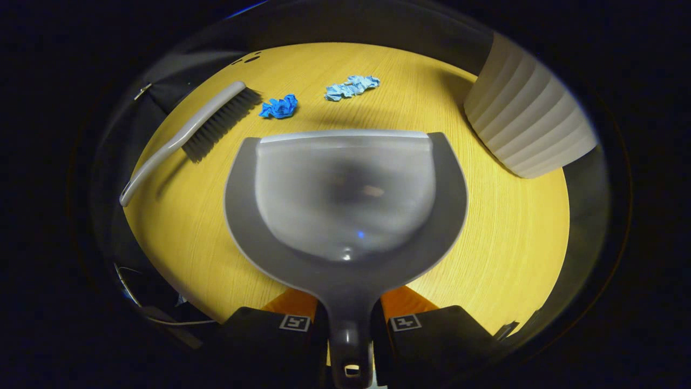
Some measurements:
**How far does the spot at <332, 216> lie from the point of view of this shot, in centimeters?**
~15.4 centimeters.

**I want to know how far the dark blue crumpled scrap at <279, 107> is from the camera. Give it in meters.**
~0.170 meters.

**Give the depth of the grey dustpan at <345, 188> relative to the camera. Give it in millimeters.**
~159 millimeters.

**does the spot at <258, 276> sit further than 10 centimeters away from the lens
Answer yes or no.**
Yes.

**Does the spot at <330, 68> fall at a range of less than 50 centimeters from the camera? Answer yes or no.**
Yes.

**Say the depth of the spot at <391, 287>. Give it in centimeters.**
~10.1 centimeters.

